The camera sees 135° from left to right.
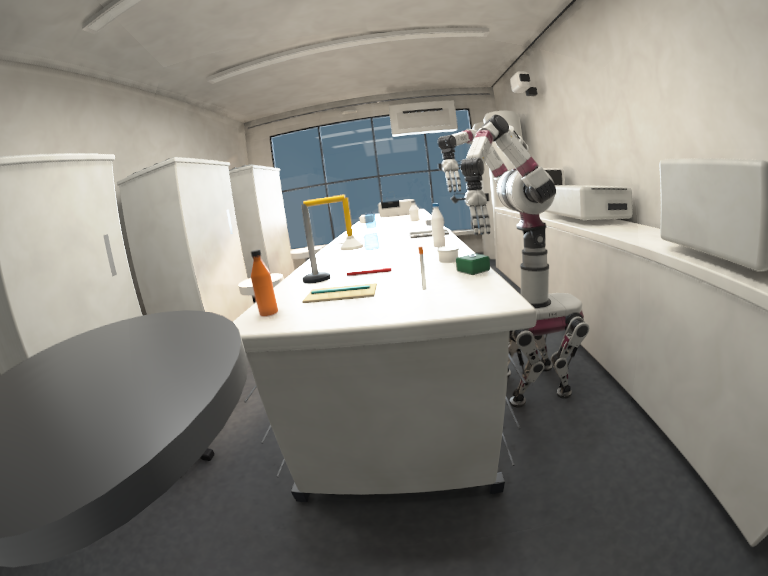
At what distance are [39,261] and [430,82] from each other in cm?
538.0

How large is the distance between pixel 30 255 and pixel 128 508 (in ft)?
5.797

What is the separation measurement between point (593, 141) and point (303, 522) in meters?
3.522

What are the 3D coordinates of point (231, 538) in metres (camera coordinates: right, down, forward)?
(-0.649, 1.067, 0.993)

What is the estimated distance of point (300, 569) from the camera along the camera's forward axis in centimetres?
87.7

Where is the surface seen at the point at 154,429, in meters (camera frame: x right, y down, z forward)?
(-0.180, 0.111, 0.195)

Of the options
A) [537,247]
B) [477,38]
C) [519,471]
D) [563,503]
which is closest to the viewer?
[563,503]

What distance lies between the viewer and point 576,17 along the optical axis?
75.00 inches

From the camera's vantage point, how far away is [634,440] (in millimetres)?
1177

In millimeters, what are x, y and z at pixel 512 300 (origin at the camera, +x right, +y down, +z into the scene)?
(377, 37, 908)

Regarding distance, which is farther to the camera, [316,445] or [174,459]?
[316,445]

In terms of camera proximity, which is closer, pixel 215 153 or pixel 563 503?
pixel 563 503

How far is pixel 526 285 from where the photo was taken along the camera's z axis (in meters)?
1.626

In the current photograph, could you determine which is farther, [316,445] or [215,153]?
[215,153]

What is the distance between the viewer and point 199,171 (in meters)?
2.521

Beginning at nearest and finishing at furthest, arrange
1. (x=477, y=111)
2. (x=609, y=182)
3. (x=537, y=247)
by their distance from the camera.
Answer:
(x=537, y=247)
(x=609, y=182)
(x=477, y=111)

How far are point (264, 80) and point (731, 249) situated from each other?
4.745 metres

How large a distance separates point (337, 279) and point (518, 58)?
4056mm

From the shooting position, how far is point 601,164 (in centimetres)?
234.9

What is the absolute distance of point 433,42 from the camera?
3.012 m

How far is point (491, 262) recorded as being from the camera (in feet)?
16.053

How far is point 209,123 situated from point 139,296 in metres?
2.934

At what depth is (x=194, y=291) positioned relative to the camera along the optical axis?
8.123 ft
